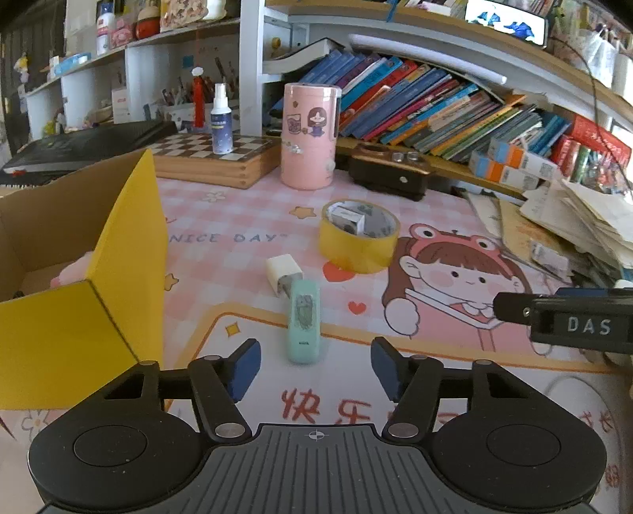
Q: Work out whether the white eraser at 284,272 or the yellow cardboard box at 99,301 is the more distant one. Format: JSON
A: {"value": "white eraser"}
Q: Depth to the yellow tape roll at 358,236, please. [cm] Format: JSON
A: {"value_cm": 29.8}
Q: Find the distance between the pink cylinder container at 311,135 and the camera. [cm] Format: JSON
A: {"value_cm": 39.3}
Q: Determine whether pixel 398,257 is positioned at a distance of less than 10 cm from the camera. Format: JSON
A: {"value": false}
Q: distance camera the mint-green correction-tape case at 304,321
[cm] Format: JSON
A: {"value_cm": 22.7}
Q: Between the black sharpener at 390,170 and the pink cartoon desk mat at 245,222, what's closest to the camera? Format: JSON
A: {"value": "pink cartoon desk mat"}
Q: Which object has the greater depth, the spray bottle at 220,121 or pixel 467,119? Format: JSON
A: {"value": "pixel 467,119"}
